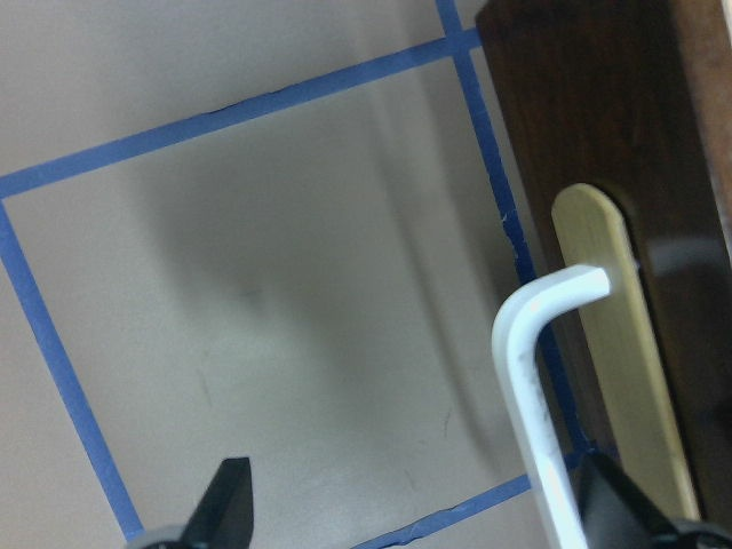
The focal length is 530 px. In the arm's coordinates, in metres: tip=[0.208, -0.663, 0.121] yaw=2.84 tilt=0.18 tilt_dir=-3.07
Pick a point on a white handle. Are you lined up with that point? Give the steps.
White handle: at (575, 286)
Going straight down, the gripper lands at: (354, 374)
Error right in the image ≈ 0.056 m
Error up in the image ≈ 0.053 m
Image right, in the arm's axes = (cos(yaw), sin(yaw)) = (cos(2.84), sin(2.84)) = (-0.955, 0.297)
Image up, in the arm's axes = (-sin(yaw), cos(yaw)) = (-0.297, -0.955)
Move = error right · image right + error up · image up = 0.056 · (-0.955, 0.297) + 0.053 · (-0.297, -0.955) = (-0.069, -0.034) m
New position = tip + move = (0.208, -0.663) + (-0.069, -0.034) = (0.139, -0.697) m
Distance to move = √((-0.069)² + (-0.034)²) = 0.077 m
Lined up (within 0.02 m)? 0.077 ≥ 0.02, so no
